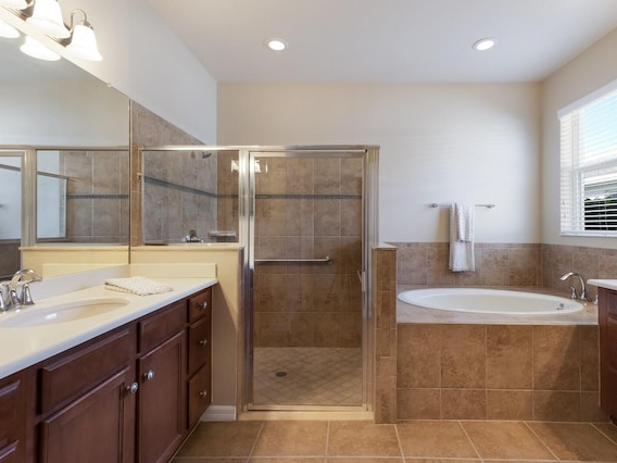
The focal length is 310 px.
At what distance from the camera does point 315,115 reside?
3074mm

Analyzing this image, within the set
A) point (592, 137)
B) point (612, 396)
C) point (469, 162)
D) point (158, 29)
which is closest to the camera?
point (612, 396)

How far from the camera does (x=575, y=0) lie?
6.33 ft

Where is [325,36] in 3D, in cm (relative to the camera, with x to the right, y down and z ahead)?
(13, -145, 232)

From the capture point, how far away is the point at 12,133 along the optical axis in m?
1.20

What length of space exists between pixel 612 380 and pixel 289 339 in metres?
2.04

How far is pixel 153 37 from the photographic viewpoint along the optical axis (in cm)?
207

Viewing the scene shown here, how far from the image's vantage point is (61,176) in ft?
4.75

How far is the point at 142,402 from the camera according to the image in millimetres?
1233

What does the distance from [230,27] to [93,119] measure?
121cm

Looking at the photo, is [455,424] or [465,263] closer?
[455,424]

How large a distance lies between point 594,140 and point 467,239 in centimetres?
121

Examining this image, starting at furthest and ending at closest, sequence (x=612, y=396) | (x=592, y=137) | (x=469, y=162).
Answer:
1. (x=469, y=162)
2. (x=592, y=137)
3. (x=612, y=396)

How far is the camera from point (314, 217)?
253 cm

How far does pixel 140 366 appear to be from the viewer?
4.00ft

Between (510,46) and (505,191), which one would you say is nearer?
(510,46)

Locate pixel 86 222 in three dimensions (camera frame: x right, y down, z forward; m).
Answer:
(-1.16, -0.05, 1.64)

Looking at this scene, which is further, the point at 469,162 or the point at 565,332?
the point at 469,162

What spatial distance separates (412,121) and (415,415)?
252 cm

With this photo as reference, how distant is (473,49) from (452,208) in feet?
4.35

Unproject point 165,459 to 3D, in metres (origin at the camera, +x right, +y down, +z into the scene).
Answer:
(-0.63, 1.00, 1.37)

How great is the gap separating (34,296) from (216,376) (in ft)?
3.49

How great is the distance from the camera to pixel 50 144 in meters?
1.37
